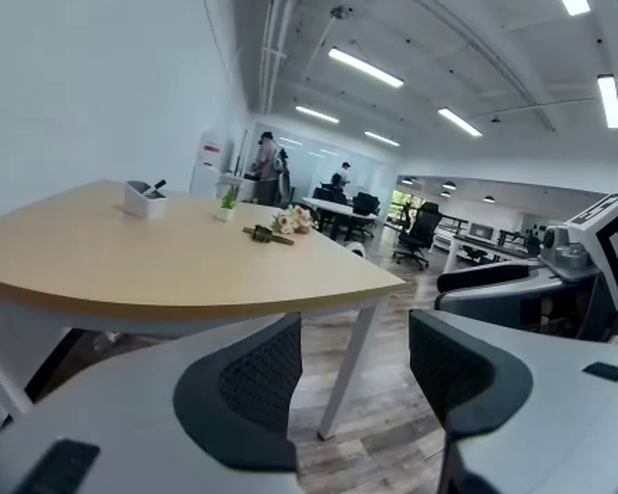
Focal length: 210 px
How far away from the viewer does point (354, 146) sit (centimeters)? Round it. Close to 499 cm.
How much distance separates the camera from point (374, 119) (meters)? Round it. 4.96 m or so.
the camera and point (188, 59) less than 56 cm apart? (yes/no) No.
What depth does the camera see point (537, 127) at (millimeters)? Roughly 2431 mm from the viewpoint.
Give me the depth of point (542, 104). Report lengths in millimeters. 1664 mm.
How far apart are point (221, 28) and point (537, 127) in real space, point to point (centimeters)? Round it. Straight line: 606 cm.
